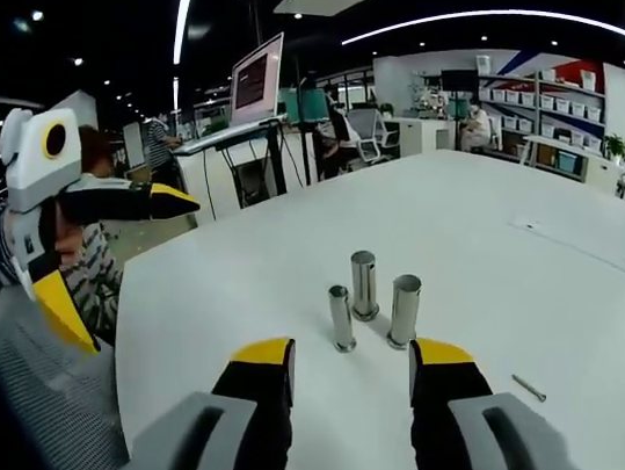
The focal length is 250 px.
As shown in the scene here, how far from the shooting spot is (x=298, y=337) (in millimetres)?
206

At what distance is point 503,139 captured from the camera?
135.87 inches

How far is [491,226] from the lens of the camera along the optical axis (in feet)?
1.026

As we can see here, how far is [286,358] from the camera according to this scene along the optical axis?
89 mm

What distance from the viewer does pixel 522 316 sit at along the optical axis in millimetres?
162

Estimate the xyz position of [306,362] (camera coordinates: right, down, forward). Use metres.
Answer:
(-0.007, 0.103, 0.180)

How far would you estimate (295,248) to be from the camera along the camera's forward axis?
342mm

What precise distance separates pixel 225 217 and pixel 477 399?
50.1 cm

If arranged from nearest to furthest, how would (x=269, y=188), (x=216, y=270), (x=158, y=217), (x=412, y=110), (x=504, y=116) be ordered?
1. (x=158, y=217)
2. (x=216, y=270)
3. (x=269, y=188)
4. (x=504, y=116)
5. (x=412, y=110)

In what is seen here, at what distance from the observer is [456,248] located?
0.282m

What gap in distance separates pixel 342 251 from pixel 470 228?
0.668 ft

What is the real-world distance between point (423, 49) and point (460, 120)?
289.5 centimetres

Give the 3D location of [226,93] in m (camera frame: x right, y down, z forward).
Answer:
(-1.998, -3.127, 4.612)

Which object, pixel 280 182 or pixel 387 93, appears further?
pixel 387 93

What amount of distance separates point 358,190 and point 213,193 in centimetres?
156.7

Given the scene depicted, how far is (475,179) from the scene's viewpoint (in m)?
0.522

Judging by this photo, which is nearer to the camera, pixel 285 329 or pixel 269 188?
pixel 285 329

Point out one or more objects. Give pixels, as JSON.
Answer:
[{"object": "thin grey metal rod", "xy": [529, 388]}]
